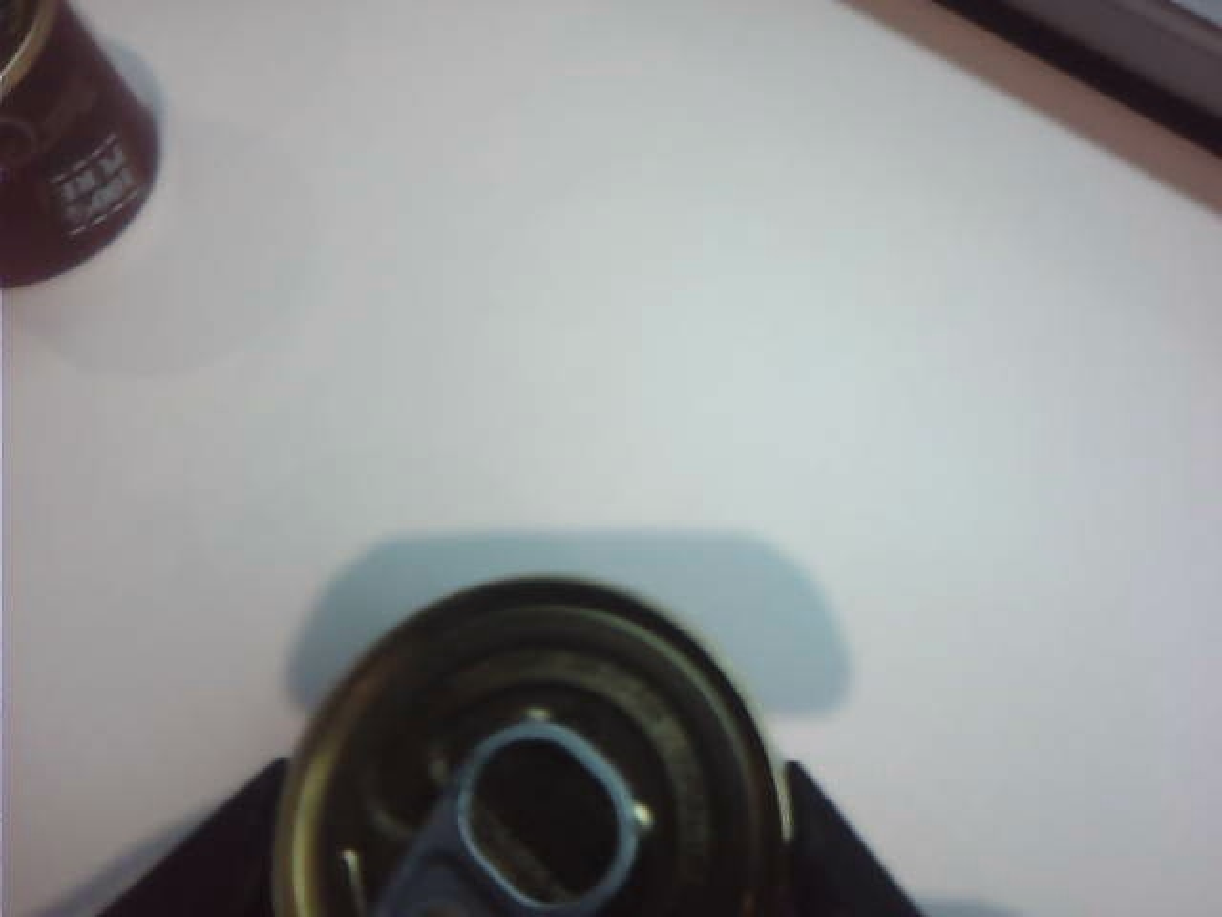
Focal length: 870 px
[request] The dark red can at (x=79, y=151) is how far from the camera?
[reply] ~14.6 cm
